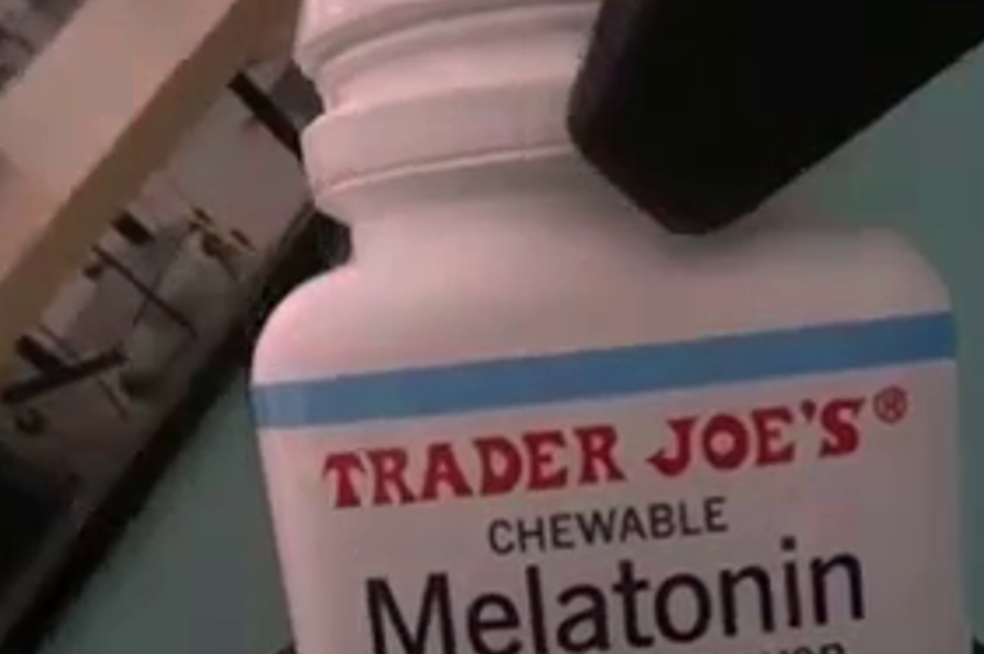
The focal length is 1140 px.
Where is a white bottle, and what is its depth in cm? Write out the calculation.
Position in the image: (614, 463)
Edge pixels: (276, 521), (958, 488)
Size in the image = √((958 − 276)² + (521 − 488)²) = 683 px
Real size ≈ 4.4 cm
Distance = focal length × real size / size in the image = 1140 × 4.4 / 683 = 7.3 cm
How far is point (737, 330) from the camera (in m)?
0.069
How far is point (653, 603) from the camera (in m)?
0.070
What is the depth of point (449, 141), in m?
0.072
